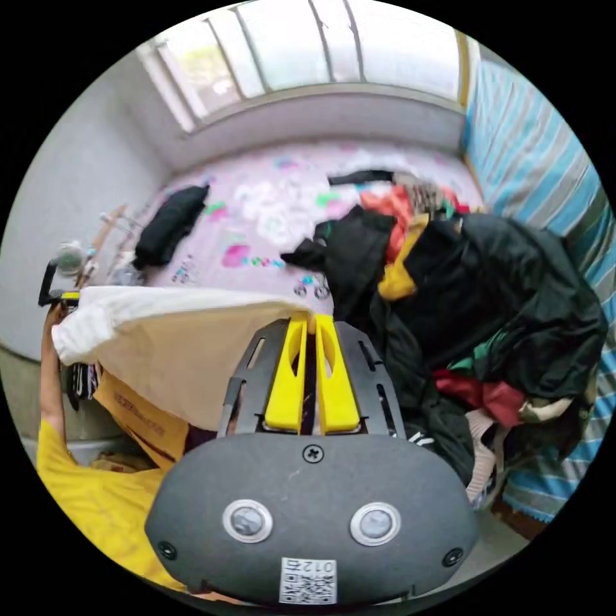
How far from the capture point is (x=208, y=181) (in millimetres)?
1109

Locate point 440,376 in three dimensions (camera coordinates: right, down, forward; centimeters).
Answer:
(33.9, 16.5, 37.4)

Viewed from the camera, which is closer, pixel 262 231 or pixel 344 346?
pixel 344 346

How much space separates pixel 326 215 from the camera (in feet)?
2.42

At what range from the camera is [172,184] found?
1332mm

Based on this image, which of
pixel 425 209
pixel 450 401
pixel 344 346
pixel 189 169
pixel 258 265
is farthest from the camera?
pixel 189 169

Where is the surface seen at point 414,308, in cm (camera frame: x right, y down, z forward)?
(26.6, -1.0, 40.7)

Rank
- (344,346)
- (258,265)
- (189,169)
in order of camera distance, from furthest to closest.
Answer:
(189,169), (258,265), (344,346)

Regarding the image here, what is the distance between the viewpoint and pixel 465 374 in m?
0.31

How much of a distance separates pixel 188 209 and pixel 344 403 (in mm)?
1197

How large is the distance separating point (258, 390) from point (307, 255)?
2.062 ft

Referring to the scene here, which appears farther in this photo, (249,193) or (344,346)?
(249,193)

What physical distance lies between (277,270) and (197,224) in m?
0.68

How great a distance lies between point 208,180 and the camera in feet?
3.66

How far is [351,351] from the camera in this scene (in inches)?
3.38

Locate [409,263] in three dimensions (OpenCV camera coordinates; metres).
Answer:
(0.256, -0.126, 0.406)

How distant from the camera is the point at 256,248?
763 mm

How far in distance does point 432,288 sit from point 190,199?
1240 mm

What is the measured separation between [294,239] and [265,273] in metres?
0.19

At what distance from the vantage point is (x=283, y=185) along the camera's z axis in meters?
0.88

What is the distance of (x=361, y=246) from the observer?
22.58 inches

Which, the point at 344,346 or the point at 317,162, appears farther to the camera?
the point at 317,162

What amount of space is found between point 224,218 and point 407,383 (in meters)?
1.12
